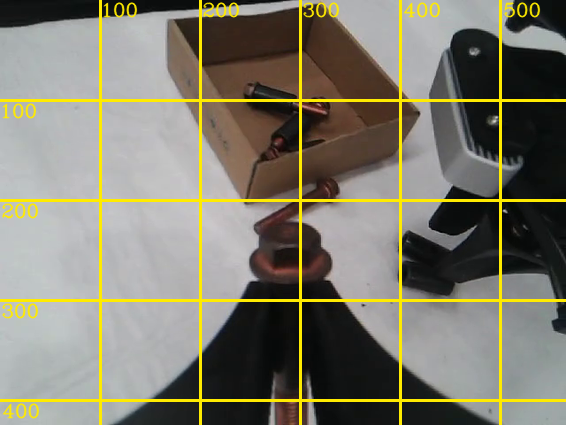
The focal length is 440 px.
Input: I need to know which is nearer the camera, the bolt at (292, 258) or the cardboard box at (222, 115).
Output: The bolt.
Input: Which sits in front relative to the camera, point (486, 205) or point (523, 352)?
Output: Point (486, 205).
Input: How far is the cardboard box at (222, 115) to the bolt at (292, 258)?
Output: 22.3 centimetres.
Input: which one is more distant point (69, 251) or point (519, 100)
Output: Point (69, 251).
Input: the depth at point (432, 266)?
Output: 31.0 centimetres.
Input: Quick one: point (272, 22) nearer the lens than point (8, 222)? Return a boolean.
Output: False
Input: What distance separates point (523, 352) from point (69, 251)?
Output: 30.6 centimetres.
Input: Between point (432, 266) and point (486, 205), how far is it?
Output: 10.1 centimetres.
